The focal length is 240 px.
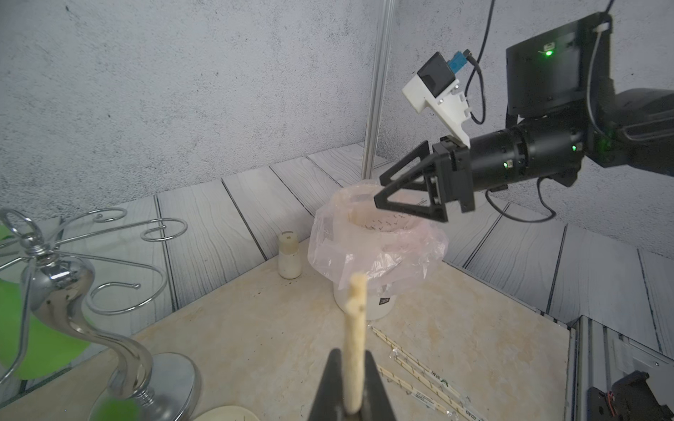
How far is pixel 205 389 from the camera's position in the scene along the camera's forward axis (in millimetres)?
408

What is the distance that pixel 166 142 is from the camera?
43.5 centimetres

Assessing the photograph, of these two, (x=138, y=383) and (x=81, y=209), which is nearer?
(x=138, y=383)

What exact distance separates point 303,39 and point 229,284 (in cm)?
56.6

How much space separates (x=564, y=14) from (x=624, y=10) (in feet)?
0.275

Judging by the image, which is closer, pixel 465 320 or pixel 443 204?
pixel 443 204

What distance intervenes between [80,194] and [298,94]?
0.443 metres

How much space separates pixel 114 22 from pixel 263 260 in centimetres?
51.7

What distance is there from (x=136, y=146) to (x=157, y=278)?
246 mm

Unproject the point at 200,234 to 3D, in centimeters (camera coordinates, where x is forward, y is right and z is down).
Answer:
(53.3, -29.8, 5.1)

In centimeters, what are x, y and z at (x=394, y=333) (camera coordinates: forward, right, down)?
(51.5, 12.9, 25.5)

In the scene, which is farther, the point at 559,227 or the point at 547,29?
the point at 559,227

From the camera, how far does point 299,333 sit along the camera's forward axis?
501 millimetres

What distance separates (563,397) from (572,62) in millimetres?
556

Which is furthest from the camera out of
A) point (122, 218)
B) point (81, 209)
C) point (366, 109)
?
point (366, 109)

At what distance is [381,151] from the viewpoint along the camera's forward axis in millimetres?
851

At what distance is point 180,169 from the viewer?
1.527ft

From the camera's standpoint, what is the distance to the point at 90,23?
13.06 inches

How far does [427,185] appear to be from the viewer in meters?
0.240

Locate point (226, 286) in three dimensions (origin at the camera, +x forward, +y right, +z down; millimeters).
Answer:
(586, -268, 177)

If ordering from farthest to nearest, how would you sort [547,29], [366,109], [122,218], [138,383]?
[366,109] > [547,29] > [122,218] > [138,383]

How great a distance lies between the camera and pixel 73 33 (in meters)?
0.324

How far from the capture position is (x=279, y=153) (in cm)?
61.9
